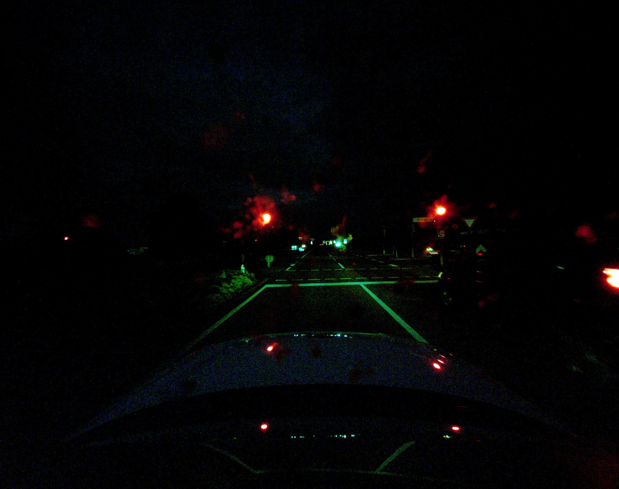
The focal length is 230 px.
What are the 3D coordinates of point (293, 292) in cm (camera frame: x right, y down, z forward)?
(-64, 153, 732)

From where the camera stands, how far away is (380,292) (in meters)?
7.00

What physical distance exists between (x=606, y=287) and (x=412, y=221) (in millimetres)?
20501

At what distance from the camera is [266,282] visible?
31.1 feet

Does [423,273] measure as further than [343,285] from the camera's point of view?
Yes

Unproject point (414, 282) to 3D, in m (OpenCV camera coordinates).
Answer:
(3.75, 1.45, 8.65)

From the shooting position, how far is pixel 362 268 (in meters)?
13.9

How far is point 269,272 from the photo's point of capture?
1280cm

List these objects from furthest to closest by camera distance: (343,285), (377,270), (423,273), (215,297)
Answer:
(377,270) → (423,273) → (343,285) → (215,297)

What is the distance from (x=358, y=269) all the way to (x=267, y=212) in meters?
6.71

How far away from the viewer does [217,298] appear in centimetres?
552

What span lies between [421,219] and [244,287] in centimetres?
1904

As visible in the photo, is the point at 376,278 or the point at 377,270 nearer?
the point at 376,278

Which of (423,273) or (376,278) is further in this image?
(423,273)

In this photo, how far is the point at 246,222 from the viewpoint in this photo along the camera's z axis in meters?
39.8

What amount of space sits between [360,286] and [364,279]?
1.43 m

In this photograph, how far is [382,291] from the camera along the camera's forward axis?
23.1 feet

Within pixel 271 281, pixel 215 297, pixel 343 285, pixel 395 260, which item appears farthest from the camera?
pixel 395 260

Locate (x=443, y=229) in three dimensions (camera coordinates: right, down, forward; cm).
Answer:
(784, -81, 1406)

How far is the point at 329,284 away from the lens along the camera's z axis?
8709 mm

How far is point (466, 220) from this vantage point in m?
14.3

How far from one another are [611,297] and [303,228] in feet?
123

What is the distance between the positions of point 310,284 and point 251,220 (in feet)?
110
